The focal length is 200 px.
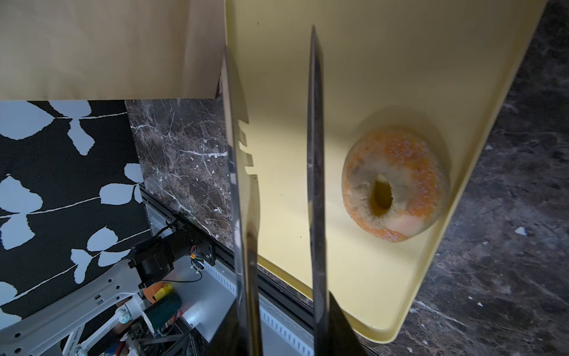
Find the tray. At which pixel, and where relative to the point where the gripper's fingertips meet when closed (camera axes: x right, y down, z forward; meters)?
[353, 77], offset (0.068, -0.145, 0.097)

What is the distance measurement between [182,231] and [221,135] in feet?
0.964

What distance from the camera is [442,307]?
0.211 m

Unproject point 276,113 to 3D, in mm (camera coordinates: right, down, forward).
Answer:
(-7, -83, 255)

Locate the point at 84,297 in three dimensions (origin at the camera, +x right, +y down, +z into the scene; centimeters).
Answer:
(-37.9, 20.4, 38.1)

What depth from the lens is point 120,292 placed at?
0.397 m

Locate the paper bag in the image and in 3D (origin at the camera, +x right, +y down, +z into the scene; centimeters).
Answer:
(108, 46), at (-17.0, -12.5, 19.5)

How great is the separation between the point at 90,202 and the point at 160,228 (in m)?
0.202

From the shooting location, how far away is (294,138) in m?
0.250

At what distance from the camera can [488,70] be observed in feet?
0.458

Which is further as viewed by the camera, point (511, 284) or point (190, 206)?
point (190, 206)

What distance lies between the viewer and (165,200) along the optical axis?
58.1 cm

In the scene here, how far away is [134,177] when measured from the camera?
26.46 inches

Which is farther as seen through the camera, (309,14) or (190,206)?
(190,206)

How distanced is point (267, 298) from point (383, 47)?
42.5 centimetres

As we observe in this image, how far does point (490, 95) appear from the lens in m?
0.142

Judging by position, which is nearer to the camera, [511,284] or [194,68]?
[511,284]

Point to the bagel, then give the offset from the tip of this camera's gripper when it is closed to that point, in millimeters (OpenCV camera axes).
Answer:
(396,184), offset (96, -49, 72)

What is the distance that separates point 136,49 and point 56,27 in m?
0.059

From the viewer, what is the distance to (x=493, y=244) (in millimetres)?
171
